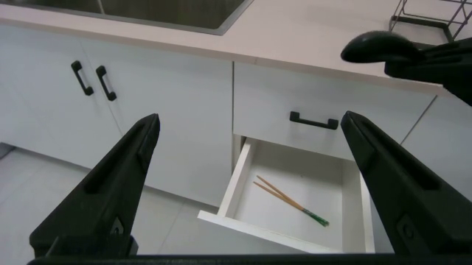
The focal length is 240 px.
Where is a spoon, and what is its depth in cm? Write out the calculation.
Pixel: (377, 46)
Opposite edges: (383, 31), (383, 61)
Size in pixels = 61 − 31 = 30 px
Actual size ≈ 2.6 cm
Depth = focal length × actual size ÷ size in pixels = 240 × 2.6 ÷ 30 = 20.8 cm
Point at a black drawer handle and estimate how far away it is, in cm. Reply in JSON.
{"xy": [100, 71], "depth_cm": 60.7}
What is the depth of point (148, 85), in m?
0.605
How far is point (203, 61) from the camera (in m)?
0.513
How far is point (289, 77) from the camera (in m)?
0.483
